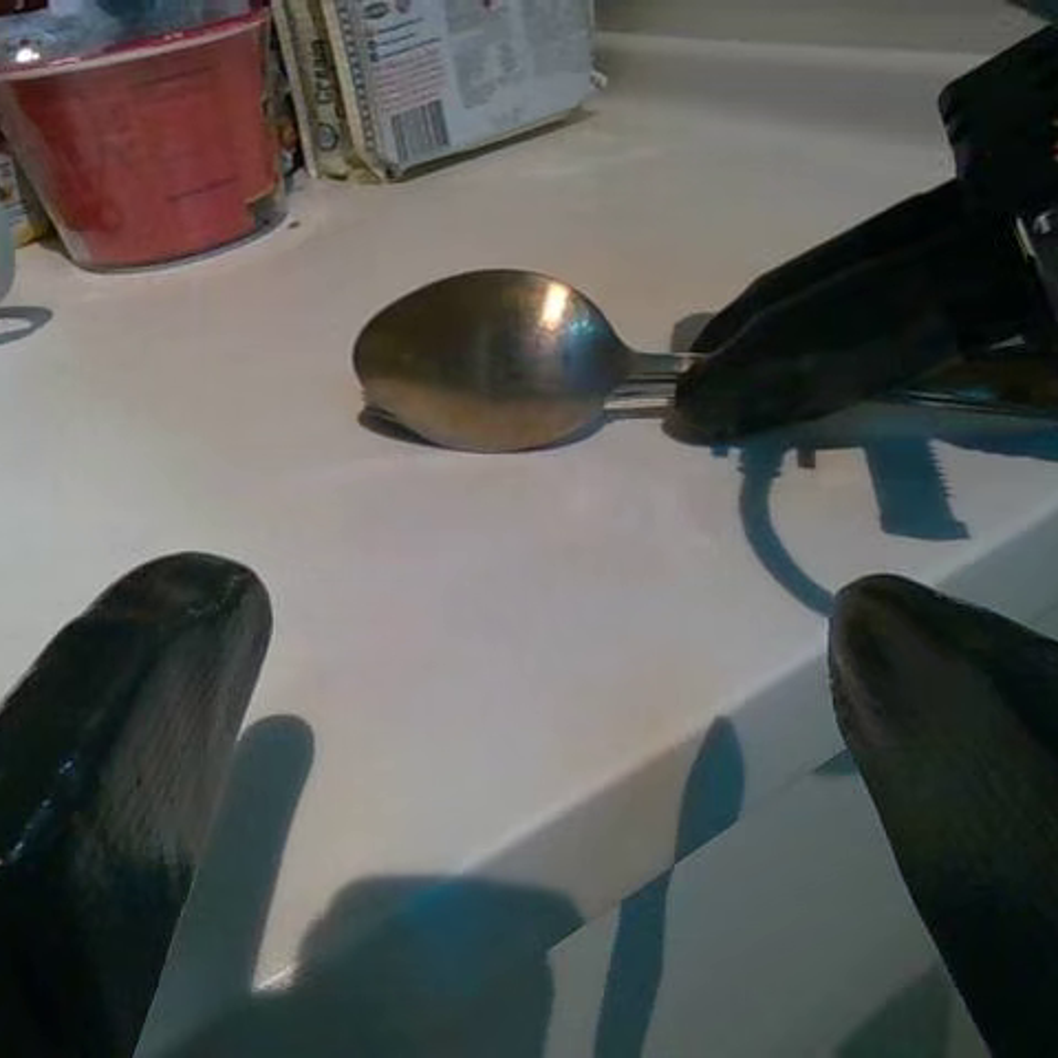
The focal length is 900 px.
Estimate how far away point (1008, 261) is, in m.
0.162
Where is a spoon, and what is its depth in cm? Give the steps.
Position in the image: (486, 360)
Edges: (522, 270), (522, 450)
Span in pixels = 450 - 270 = 180 px
True span ~ 4.3 cm
Distance from the camera = focal length * true span / span in pixels = 900 * 4.3 / 180 = 21.5 cm
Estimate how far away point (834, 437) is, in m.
0.207
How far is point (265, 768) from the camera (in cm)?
15.2
